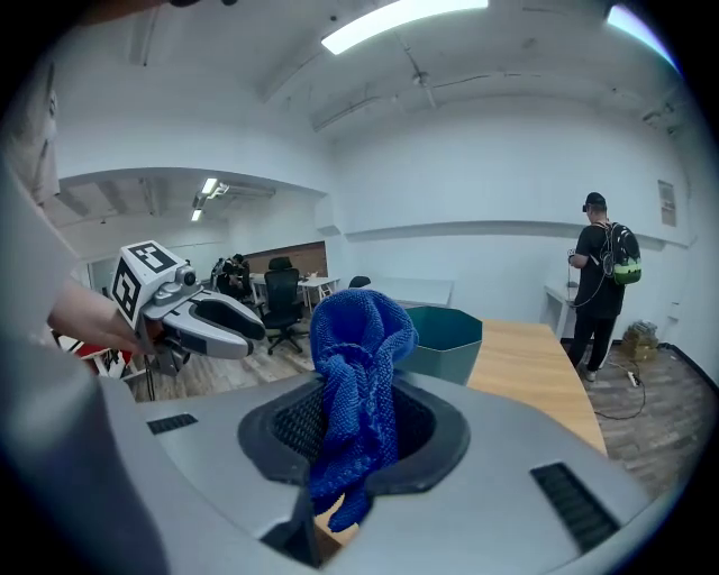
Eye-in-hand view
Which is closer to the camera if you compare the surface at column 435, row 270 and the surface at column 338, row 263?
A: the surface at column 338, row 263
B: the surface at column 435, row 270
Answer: B
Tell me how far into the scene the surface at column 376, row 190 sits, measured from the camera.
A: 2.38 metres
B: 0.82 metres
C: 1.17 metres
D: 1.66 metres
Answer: A
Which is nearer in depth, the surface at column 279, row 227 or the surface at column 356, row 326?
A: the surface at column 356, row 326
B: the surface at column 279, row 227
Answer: A
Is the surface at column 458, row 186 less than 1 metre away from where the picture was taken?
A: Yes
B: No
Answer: B
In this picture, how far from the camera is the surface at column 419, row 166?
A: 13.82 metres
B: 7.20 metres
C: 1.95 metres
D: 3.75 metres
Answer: C
